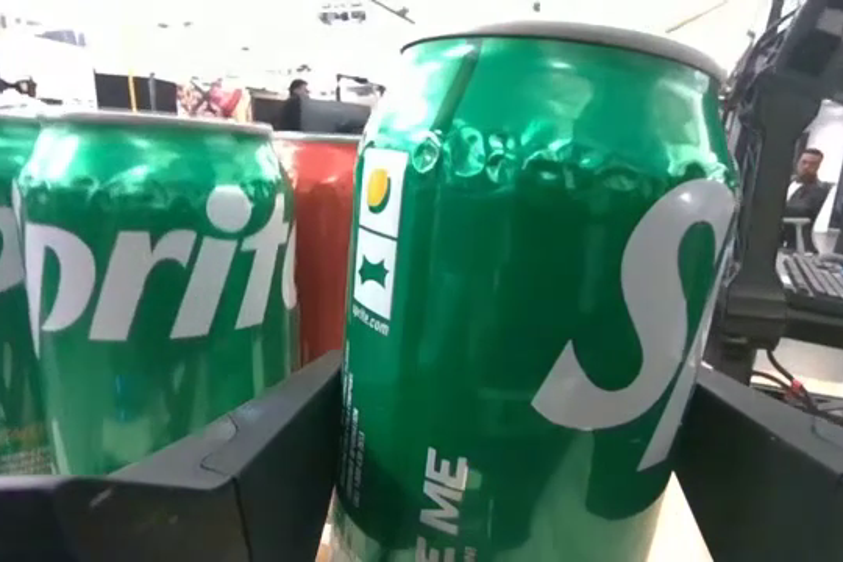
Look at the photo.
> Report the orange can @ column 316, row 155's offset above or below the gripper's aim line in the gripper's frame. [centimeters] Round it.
up by 4
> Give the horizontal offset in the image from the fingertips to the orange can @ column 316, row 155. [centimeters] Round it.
left by 6
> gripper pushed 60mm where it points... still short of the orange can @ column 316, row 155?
yes
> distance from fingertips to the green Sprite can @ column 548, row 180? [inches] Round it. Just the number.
2
